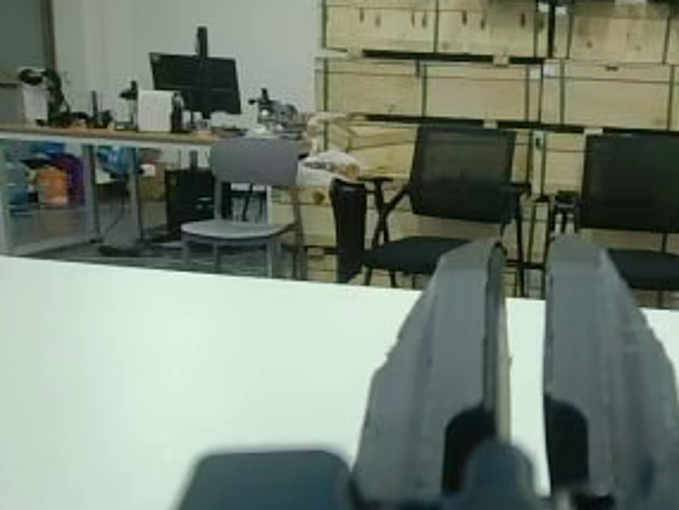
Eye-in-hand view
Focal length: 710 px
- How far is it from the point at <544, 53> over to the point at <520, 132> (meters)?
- Close to 0.331 m.
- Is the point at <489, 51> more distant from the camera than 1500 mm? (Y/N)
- Y
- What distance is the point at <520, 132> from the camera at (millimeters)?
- 2908 mm, roughly.
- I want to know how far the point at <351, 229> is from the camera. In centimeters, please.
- Estimated at 241.2 cm.
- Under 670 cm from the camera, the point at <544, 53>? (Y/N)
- Y
